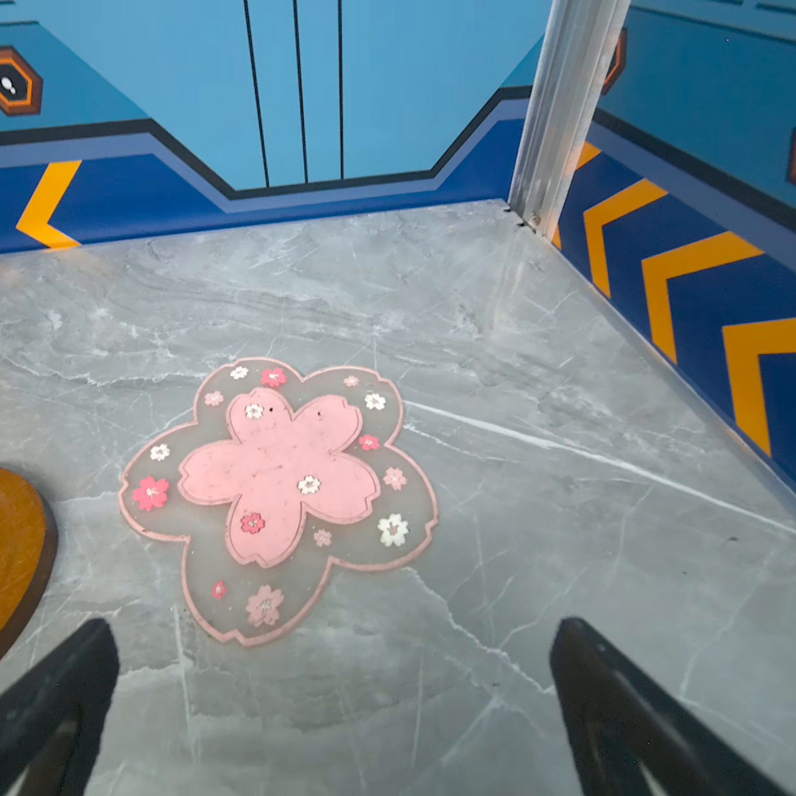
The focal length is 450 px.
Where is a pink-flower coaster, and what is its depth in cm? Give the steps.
Location: (296, 493)
Edges: (180, 542), (402, 414)
Size in pixels = √((402 - 180)² + (542 - 414)²) = 256 px
True size ≈ 12.9 cm
Distance from the camera = focal length · true size / size in pixels = 450 · 12.9 / 256 = 22.7 cm
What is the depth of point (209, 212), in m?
0.436
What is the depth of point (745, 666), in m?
0.167
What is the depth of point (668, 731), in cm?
6.5
